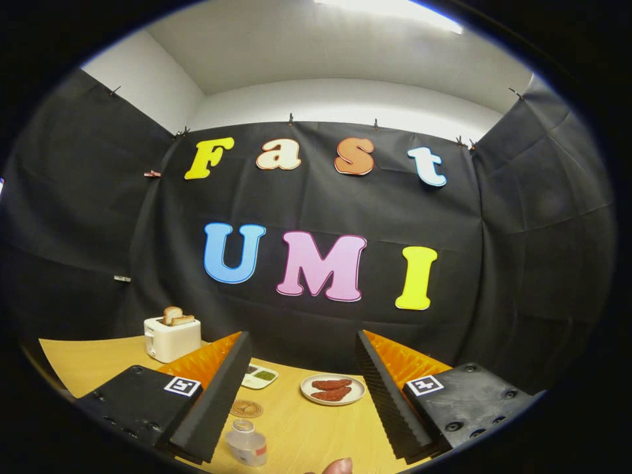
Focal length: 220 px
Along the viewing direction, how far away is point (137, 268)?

Approximately 923 mm.

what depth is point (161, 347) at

Approximately 464 mm.

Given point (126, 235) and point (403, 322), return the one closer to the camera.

Point (403, 322).

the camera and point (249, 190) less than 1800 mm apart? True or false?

True.

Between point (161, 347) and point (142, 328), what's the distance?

Approximately 660 mm.

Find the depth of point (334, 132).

Approximately 1035 mm.

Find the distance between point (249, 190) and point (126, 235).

Approximately 851 mm.

